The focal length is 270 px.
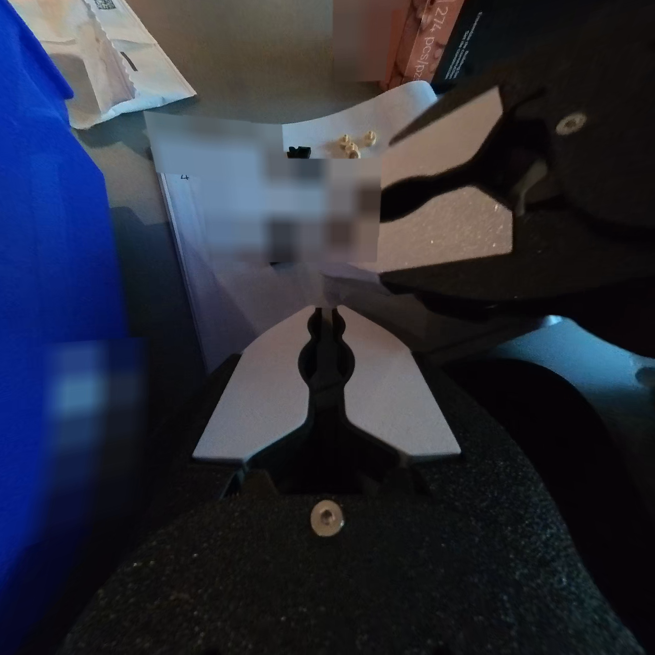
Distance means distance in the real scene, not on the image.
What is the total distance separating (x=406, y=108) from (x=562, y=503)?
0.774ft

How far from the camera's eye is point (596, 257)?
0.06 m

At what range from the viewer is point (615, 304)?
0.251ft

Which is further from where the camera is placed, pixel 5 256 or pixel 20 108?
pixel 20 108

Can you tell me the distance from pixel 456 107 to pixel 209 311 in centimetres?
13.6

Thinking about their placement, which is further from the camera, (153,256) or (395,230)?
(153,256)

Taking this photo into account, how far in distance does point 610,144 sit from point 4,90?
170mm

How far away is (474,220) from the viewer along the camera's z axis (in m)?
0.08

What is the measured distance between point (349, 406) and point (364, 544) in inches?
1.30

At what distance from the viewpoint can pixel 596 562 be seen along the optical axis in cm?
11.9

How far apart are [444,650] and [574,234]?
86 millimetres

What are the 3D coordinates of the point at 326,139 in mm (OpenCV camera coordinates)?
(-1, -123, 179)

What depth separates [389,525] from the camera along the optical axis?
0.05 metres

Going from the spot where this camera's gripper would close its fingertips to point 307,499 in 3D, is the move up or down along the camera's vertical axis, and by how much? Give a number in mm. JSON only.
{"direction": "down", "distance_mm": 42}

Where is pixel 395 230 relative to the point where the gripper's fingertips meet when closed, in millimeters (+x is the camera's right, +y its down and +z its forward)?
(25, -27, -43)

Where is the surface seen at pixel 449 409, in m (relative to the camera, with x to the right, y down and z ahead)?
(0.033, 0.022, 0.075)

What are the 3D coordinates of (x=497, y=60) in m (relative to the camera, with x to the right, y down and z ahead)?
(0.118, -0.185, 0.191)

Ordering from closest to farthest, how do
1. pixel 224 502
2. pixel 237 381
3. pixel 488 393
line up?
pixel 224 502, pixel 237 381, pixel 488 393

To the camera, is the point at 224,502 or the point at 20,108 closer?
the point at 224,502

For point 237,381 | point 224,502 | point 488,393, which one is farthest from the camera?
point 488,393

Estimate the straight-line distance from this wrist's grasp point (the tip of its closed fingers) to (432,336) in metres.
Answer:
0.06

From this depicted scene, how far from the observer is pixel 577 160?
68 mm

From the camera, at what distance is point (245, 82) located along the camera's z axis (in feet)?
0.61

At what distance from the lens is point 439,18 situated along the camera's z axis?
15.8cm

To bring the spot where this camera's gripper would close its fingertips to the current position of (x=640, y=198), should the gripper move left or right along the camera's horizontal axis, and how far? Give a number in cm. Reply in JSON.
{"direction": "right", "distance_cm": 6.7}

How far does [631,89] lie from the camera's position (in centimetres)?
6.5

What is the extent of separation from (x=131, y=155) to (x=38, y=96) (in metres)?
0.06
